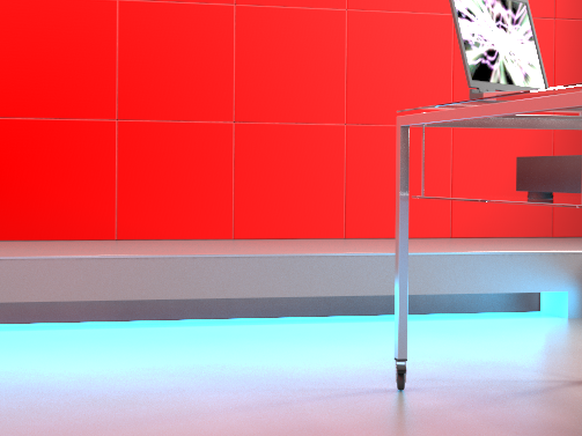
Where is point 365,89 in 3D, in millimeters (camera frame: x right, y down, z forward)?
(322, -562, 4509)

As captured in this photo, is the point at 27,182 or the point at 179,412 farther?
the point at 27,182

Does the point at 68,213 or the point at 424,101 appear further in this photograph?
the point at 424,101

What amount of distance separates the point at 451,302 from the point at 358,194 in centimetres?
74

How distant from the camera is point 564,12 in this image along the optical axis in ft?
15.7

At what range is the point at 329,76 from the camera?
446 centimetres

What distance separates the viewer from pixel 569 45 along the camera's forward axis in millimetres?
4787

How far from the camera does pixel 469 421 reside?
88.9 inches

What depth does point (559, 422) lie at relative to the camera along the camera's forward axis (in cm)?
227

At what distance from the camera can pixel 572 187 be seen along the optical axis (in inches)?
82.9

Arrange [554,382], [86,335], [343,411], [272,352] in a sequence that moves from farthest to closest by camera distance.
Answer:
[86,335], [272,352], [554,382], [343,411]

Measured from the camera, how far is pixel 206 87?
14.1 feet

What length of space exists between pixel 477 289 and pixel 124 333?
1.31 m

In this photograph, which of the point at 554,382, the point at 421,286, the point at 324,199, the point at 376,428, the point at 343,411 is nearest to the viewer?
the point at 376,428

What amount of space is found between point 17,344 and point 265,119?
1669 millimetres

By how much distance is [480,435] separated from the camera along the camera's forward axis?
7.03 feet

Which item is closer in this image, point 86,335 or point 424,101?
point 86,335

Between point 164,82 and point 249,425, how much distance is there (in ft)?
7.70

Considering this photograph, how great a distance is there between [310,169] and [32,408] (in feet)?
7.76

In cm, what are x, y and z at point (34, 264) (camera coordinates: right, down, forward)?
(-85, 15, 335)

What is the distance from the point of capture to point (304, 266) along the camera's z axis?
11.9 feet

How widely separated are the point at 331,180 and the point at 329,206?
111 mm

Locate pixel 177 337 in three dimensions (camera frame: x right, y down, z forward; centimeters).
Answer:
(-37, 39, 332)
